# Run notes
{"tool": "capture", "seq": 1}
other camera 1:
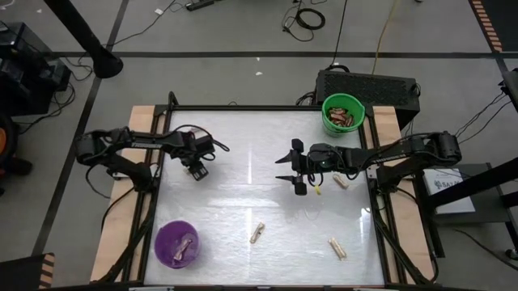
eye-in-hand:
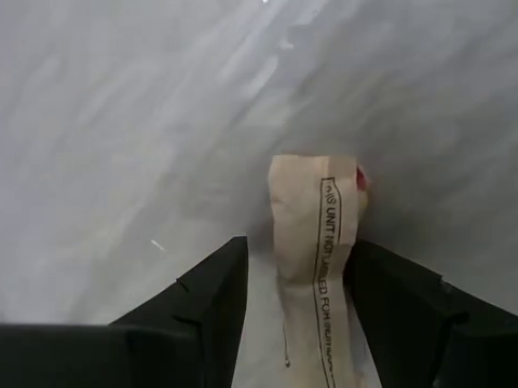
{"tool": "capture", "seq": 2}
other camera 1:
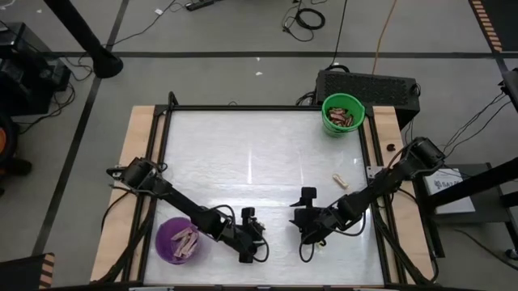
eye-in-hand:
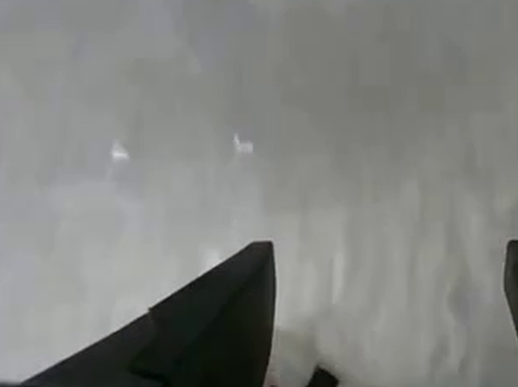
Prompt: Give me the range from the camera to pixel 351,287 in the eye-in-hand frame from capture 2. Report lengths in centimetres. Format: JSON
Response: {"answer_cm": 13.7}

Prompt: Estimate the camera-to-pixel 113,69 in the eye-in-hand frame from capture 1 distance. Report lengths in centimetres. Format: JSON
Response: {"answer_cm": 10.0}

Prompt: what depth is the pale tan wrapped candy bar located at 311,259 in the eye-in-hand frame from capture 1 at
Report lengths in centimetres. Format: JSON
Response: {"answer_cm": 9.5}

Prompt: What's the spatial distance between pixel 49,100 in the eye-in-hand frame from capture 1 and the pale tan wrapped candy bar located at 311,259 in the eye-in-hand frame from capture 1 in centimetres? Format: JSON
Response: {"answer_cm": 9.0}

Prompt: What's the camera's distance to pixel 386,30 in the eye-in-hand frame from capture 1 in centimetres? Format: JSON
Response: {"answer_cm": 8.5}

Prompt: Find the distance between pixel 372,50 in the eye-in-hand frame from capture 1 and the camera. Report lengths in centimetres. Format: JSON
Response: {"answer_cm": 8.7}

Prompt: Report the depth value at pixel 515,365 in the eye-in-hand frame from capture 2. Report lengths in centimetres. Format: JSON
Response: {"answer_cm": 12.2}

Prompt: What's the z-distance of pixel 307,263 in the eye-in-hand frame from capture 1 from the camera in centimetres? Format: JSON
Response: {"answer_cm": 9.5}

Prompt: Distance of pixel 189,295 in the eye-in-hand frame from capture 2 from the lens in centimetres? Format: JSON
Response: {"answer_cm": 8.3}

